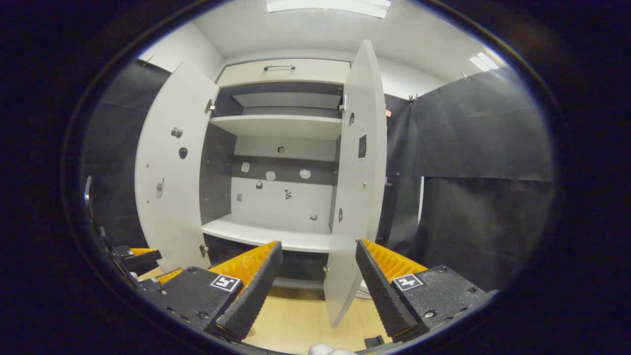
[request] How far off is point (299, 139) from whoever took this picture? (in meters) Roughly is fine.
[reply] 0.68 m.
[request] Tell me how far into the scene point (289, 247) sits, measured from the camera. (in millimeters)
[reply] 462 mm.
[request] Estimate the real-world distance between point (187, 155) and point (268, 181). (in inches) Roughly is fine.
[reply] 15 in.
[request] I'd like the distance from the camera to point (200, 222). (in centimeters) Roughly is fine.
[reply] 44 cm.
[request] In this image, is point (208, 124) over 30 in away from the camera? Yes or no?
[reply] No.
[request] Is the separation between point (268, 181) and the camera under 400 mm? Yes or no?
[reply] No.
